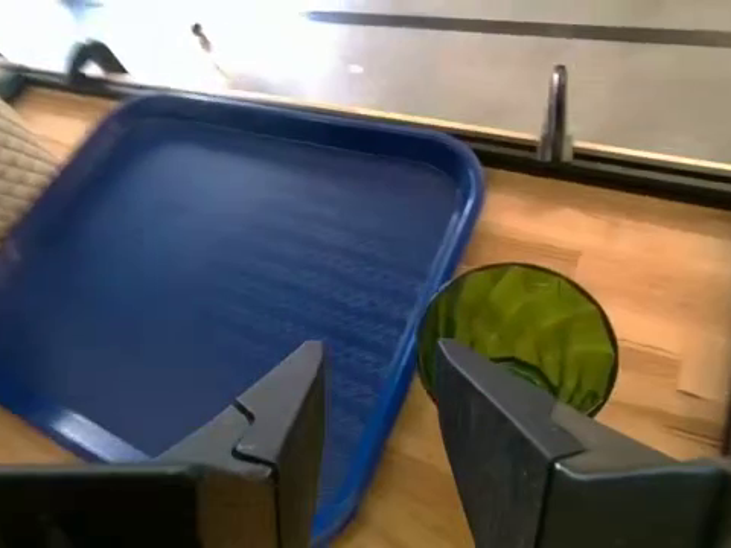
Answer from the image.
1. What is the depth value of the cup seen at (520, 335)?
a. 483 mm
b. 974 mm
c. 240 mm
c
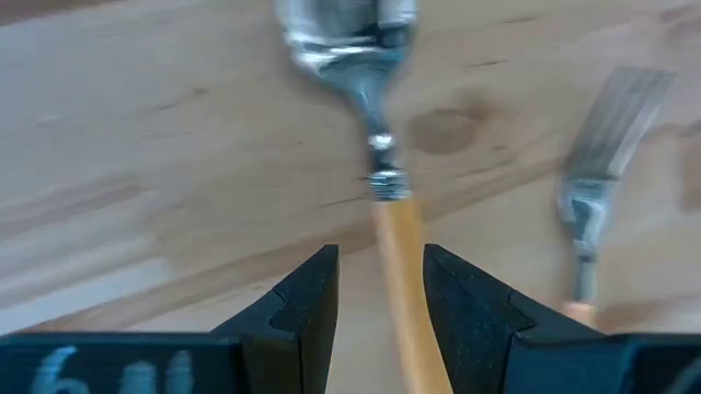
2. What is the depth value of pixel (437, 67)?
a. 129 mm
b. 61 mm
a
